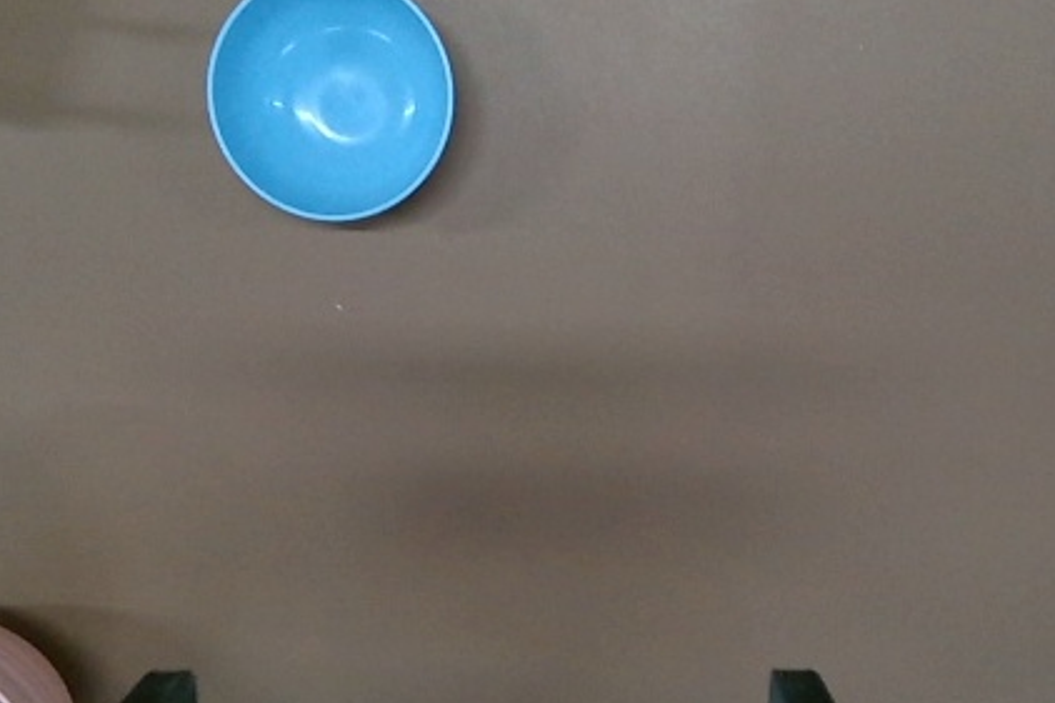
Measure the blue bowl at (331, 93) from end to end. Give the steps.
Physical size ≈ 13.5 cm
Edge pixels: (240, 2), (422, 184)
Size in the image = √((422 − 240)² + (184 − 2)²) = 257 px
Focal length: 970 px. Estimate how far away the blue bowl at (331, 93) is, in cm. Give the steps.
Distance from the camera = focal length × physical size ÷ size in the image = 970 × 13.5 ÷ 257 = 51.0 cm
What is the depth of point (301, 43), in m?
0.543
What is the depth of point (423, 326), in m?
0.594
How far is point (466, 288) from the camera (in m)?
0.589
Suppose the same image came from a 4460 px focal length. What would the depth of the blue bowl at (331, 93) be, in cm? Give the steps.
Distance from the camera = focal length × physical size ÷ size in the image = 4460 × 13.5 ÷ 257 = 234.3 cm
